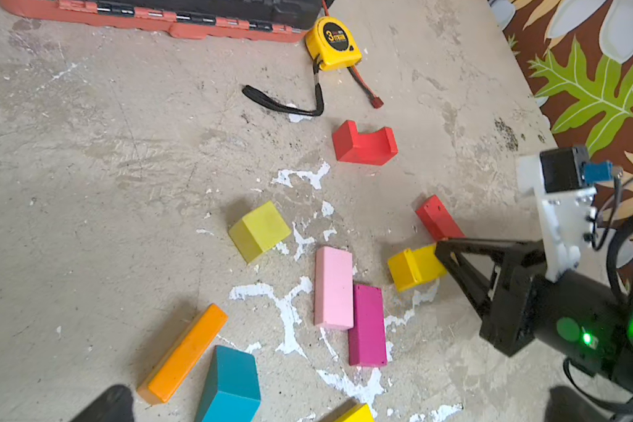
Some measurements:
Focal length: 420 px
[request] in this photo, which way does the orange bar at x=171, y=372 have to slide to end up at the pink bar at x=335, y=262: right or left? Return JSON.
[reply] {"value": "right"}
[request] To end up at the pink bar at x=335, y=262, does the orange bar at x=171, y=372 have to move farther from the camera or closer to it? Return JSON.
[reply] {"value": "farther"}
[request] Horizontally in the image, is the teal block at x=228, y=406 on the left or the right of the pink bar at x=335, y=262? Return JSON.
[reply] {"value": "left"}
[request] Direction in the image for moving the pink bar at x=335, y=262 to the teal block at x=228, y=406? Answer up or down. Return JSON.
[reply] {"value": "down"}
[request] Considering only the image's vertical axis, to reach the pink bar at x=335, y=262, which way does the orange bar at x=171, y=372 need to move? Return JSON.
[reply] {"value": "up"}
